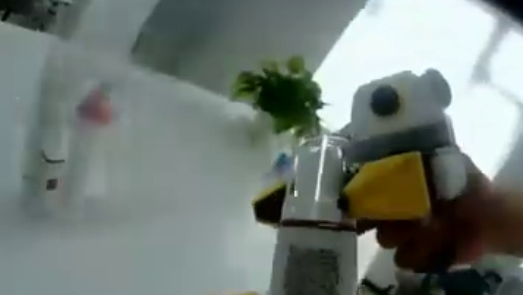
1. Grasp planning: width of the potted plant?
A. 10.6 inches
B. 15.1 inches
A. 10.6 inches
